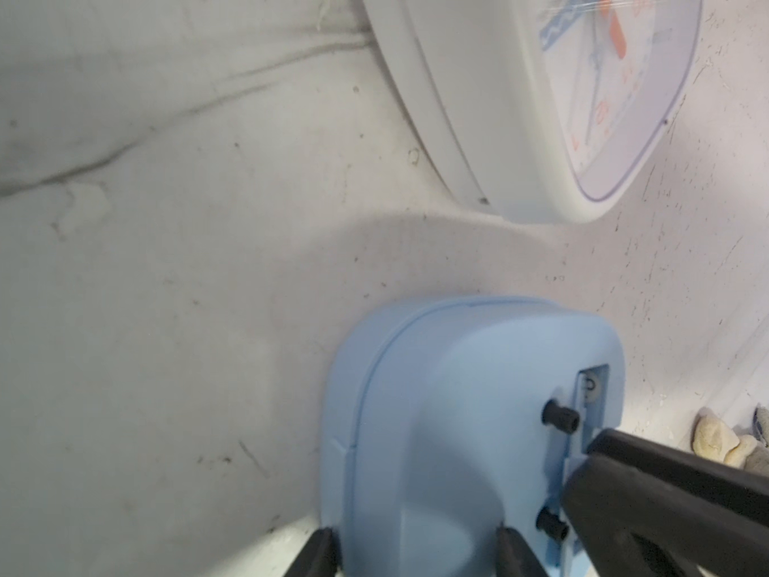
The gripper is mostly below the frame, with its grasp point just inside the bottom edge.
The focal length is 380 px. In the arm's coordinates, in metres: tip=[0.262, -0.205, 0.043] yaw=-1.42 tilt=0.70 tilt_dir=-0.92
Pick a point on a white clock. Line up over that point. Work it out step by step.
White clock: pixel (542, 88)
Where the gripper would land: (419, 551)
Gap right in the picture ≈ 0.016 m
Gap up in the picture ≈ 0.098 m
Picture right, in the arm's axes = (cos(yaw), sin(yaw)) = (cos(-1.42), sin(-1.42)) = (0.150, -0.989)
Picture up, in the arm's axes = (-sin(yaw), cos(yaw)) = (0.989, 0.150)
Move = gap right * picture right + gap up * picture up = 0.016 * (0.150, -0.989) + 0.098 * (0.989, 0.150) = (0.099, -0.001) m
New position = tip + move = (0.262, -0.205) + (0.099, -0.001) = (0.361, -0.206) m
Distance to move = sqrt(0.099^2 + (-0.001)^2) = 0.099 m
Lined up before the move (within 0.02 m)? 0.099 >= 0.02, so no
